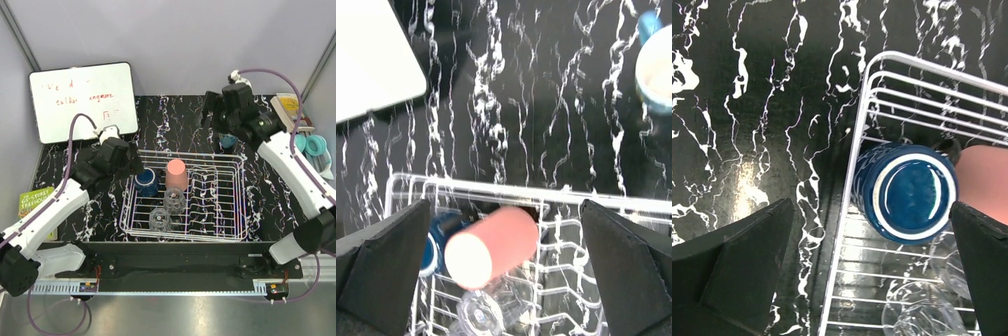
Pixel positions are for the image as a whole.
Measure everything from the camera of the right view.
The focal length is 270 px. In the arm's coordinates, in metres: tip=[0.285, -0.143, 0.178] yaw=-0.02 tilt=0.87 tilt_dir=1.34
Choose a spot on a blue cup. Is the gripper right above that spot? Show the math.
Blue cup: pixel (910, 192)
Going straight down, the gripper lands at: (839, 183)
Error right in the image ≈ 0.046 m
Error up in the image ≈ 0.000 m
Image right, in the arm's axes = (cos(yaw), sin(yaw)) = (cos(-0.02), sin(-0.02)) = (1.000, -0.020)
Image up, in the arm's axes = (-sin(yaw), cos(yaw)) = (0.020, 1.000)
Move = error right × image right + error up × image up = 0.046 × (1.000, -0.020) + 0.000 × (0.020, 1.000) = (0.046, -0.001) m
Goal = tip + move = (0.285, -0.143) + (0.046, -0.001) = (0.331, -0.144) m
Distance to move = √(0.046² + (-0.001)²) = 0.046 m
Lined up (within 0.02 m)? 0.046 ≥ 0.02, so no
